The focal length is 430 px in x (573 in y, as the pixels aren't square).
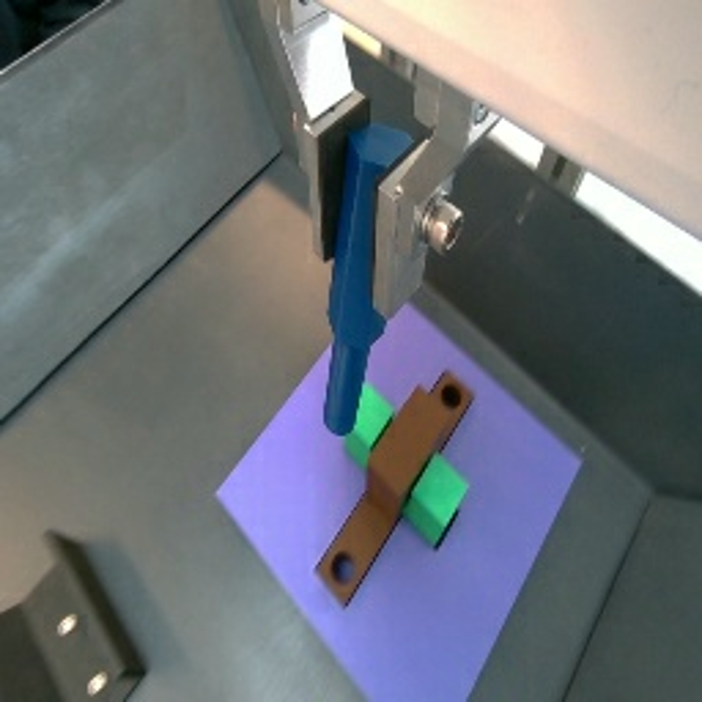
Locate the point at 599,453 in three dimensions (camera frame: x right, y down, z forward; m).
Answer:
(0.261, 0.079, 0.433)

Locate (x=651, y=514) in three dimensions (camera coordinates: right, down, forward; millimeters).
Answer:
(290, 116, 399)

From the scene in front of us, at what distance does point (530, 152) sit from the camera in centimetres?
44.5

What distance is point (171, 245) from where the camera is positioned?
0.533m

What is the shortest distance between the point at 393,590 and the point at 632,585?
0.707 feet

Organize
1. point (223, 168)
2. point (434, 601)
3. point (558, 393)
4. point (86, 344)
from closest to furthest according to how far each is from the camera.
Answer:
point (434, 601) < point (558, 393) < point (86, 344) < point (223, 168)

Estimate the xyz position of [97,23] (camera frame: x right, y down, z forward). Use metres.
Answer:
(-0.281, -0.280, 0.483)

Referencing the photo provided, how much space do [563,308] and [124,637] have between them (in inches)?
18.18

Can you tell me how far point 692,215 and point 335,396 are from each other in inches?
5.58

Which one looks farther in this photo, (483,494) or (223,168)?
(223,168)

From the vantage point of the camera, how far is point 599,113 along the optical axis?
5.6 centimetres

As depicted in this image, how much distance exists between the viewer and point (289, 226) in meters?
0.552

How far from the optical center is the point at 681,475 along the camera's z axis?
39.2 centimetres

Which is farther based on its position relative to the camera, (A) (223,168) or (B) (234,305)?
(A) (223,168)

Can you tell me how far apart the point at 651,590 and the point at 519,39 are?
1.395ft

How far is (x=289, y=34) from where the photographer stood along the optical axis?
116 mm

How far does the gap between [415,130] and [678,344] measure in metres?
0.278

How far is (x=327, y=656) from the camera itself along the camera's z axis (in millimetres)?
374

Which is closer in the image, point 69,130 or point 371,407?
point 371,407

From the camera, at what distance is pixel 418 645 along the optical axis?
32.8 centimetres

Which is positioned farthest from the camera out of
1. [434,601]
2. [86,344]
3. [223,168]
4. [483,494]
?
[223,168]

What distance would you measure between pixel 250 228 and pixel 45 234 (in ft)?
0.745

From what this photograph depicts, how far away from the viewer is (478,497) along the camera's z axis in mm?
368
